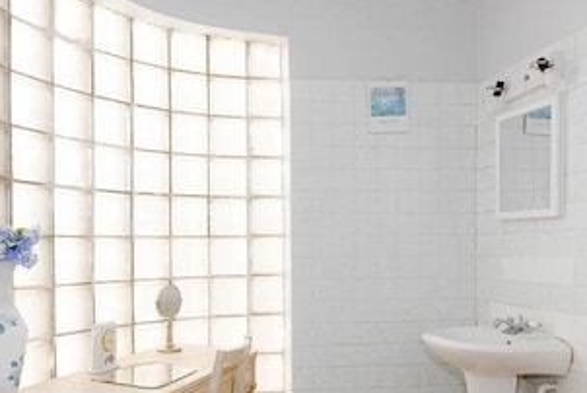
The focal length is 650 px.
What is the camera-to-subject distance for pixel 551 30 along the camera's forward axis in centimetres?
296

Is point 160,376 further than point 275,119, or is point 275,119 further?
point 275,119

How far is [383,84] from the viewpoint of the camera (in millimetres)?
3421

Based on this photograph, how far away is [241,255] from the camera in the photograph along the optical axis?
10.9ft

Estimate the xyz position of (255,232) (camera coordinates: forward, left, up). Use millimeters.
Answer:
(3350, 201, -188)

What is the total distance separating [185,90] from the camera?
3.24 metres

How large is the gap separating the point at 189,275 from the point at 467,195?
1.47m

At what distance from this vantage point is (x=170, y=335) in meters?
2.81

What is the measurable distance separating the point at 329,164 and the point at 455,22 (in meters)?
0.98

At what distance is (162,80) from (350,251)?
1.25 meters

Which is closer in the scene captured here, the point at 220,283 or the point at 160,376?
the point at 160,376

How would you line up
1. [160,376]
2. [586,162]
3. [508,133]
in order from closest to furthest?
1. [160,376]
2. [586,162]
3. [508,133]

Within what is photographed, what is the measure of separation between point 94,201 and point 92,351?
660 millimetres

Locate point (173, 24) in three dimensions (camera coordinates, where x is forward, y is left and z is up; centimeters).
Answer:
(312, 57, 80)

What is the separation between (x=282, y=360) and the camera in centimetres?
336

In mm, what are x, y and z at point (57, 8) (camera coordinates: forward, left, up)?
(2600, 949, 748)

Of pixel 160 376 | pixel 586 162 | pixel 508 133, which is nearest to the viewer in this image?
pixel 160 376

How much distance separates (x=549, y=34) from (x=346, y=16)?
3.11 ft

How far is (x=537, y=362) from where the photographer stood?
2664 mm

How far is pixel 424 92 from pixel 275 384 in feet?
5.47

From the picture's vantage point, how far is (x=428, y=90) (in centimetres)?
346

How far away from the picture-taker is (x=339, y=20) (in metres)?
3.41

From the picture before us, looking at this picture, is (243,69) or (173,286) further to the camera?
(243,69)
